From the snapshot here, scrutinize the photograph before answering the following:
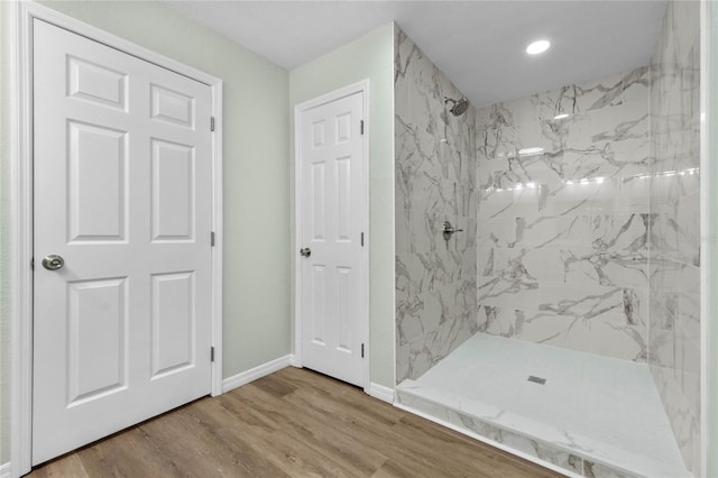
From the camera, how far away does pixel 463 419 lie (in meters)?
1.76

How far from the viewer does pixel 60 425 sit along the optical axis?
1.51m

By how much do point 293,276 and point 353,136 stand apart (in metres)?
1.25

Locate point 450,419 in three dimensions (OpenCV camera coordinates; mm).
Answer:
(537, 1057, 1806)

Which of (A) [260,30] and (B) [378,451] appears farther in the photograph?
(A) [260,30]

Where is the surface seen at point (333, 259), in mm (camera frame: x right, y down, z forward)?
(-194, 159, 2359)

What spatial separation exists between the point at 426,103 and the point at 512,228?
1.60m

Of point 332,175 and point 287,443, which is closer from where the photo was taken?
point 287,443

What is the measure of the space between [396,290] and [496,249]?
1.72 metres

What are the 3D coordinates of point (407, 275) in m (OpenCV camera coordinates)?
(0.34, 0.26, 2.17)

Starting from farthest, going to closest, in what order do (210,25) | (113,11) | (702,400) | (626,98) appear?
(626,98)
(210,25)
(113,11)
(702,400)

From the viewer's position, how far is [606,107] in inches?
106

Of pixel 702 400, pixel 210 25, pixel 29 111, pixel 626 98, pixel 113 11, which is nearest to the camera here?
pixel 702 400

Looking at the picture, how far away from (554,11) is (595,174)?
147 cm

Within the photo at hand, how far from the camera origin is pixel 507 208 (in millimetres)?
3188

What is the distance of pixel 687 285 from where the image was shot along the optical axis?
55.7 inches

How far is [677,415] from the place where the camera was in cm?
157

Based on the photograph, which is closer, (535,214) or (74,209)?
(74,209)

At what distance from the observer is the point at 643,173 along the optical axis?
254 cm

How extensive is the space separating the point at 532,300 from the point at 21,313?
12.0 ft

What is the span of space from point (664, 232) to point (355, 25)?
7.83ft

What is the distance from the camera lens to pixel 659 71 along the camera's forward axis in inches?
82.5

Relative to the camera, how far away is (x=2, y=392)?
1371mm
